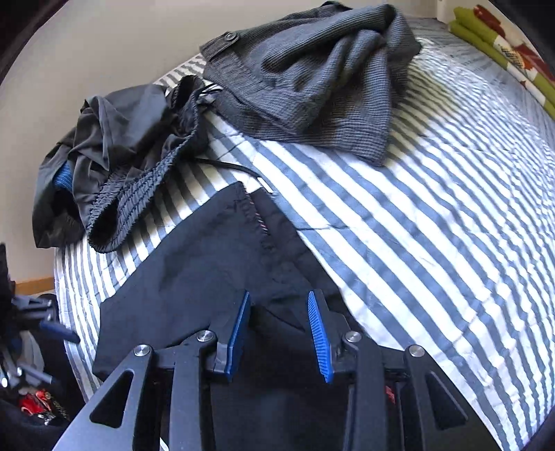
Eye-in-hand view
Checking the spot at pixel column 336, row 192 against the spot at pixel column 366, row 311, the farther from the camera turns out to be the spot at pixel column 336, row 192.
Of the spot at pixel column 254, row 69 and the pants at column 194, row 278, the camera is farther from the spot at pixel column 254, row 69.
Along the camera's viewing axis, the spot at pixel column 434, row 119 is 17.8 cm out.
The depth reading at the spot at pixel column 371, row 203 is 16.1 cm.
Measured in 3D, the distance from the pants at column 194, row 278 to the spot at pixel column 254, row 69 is 23.6 cm.
